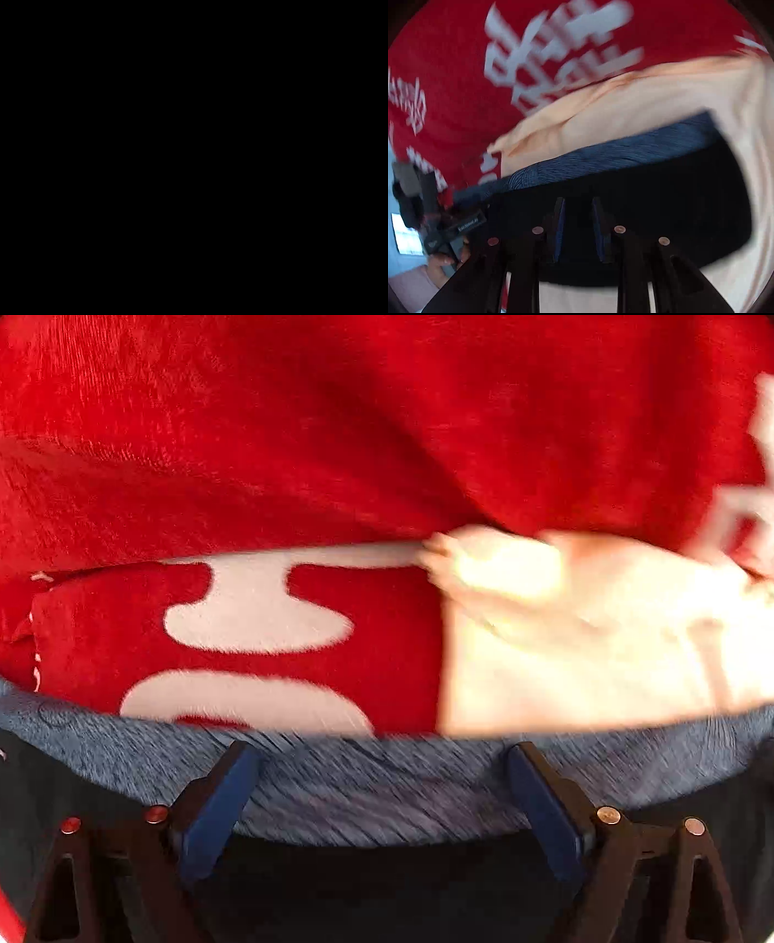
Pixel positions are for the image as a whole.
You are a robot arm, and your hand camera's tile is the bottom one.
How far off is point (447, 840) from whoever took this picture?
I'd estimate 11.4cm.
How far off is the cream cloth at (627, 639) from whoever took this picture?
I'd estimate 12.3cm.
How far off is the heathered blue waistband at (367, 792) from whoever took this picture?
I'd estimate 12.0cm.
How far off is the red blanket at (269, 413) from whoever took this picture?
I'd estimate 8.5cm.
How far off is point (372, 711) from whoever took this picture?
I'd estimate 13.4cm.
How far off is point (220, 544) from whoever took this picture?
I'd estimate 14.5cm.
